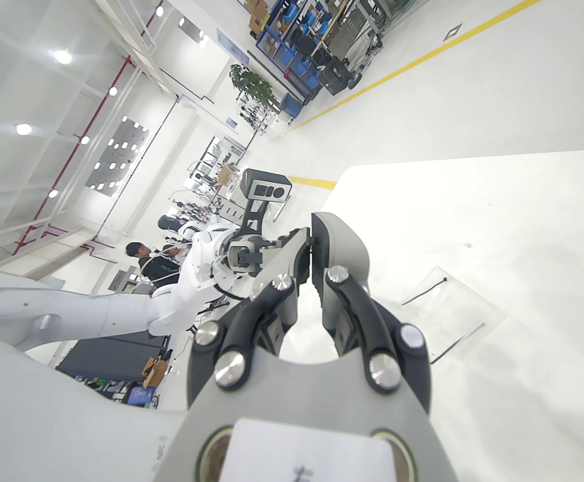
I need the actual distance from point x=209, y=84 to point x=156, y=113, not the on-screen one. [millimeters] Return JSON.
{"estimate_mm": 1620}
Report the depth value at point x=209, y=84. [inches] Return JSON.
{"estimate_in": 220.8}
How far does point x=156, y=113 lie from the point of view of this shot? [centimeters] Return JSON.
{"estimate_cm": 552.1}
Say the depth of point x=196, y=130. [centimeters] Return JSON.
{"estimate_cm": 587.5}
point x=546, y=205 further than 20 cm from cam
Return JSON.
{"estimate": true}
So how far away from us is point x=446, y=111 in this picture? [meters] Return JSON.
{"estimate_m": 1.470}
